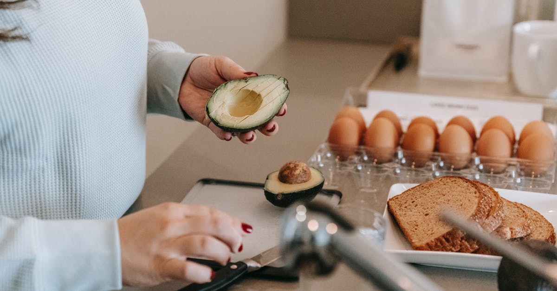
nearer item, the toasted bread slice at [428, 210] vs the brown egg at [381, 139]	The toasted bread slice.
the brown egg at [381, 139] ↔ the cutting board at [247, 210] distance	0.26 m.
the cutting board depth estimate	1.20 m.
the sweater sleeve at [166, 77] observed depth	1.26 m.
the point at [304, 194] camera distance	1.17 m.
